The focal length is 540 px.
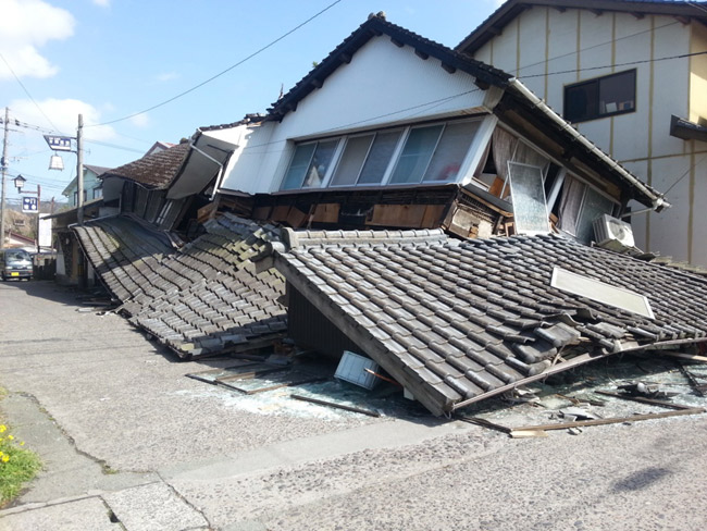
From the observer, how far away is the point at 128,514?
3340 millimetres

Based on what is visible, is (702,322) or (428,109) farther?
(428,109)

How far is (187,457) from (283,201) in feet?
34.8

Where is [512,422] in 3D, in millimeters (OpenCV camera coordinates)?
(1525, 1504, 5129)

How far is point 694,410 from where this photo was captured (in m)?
5.61

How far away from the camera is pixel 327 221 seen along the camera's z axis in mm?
12680

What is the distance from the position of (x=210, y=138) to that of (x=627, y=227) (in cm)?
1105

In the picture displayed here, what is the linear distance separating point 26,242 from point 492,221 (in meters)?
60.1

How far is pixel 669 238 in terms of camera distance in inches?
557

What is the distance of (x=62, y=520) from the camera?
3252 mm

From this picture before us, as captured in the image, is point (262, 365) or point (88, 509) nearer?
point (88, 509)

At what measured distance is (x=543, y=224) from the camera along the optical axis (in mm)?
11469

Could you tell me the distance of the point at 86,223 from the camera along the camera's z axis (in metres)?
19.5

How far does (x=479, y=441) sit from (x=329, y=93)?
11176mm

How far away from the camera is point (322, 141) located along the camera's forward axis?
14125 millimetres

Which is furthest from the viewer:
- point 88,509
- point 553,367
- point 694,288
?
point 694,288

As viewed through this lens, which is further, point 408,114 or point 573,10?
point 573,10

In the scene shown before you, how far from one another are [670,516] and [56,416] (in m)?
5.44

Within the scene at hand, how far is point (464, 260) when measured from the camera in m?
8.05

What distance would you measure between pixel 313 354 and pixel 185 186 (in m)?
10.6

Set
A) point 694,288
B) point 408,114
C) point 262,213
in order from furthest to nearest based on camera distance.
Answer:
point 262,213 → point 408,114 → point 694,288

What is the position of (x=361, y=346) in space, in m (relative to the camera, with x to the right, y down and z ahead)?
(0.09, 0.86, 5.71)

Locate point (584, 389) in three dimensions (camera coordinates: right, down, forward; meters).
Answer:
(2.83, 1.51, 6.55)
